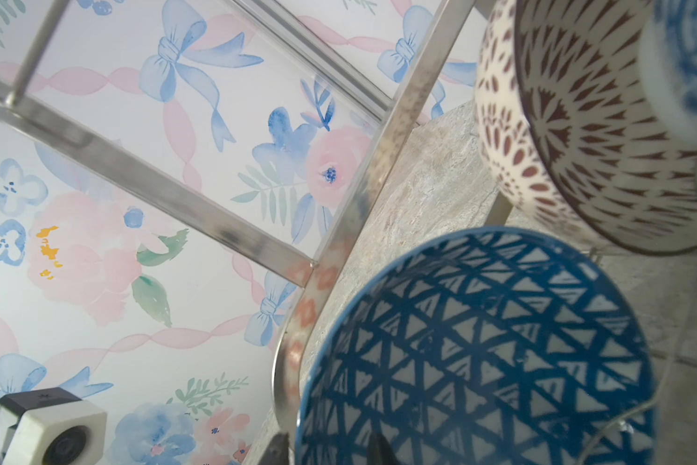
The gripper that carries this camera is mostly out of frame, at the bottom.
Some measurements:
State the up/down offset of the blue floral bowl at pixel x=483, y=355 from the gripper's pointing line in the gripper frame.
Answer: Up by 0.2 in
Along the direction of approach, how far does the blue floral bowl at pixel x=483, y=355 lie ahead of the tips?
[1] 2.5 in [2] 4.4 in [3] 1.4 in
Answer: [3]
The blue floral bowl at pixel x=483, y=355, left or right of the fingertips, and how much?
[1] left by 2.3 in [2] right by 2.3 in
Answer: [2]
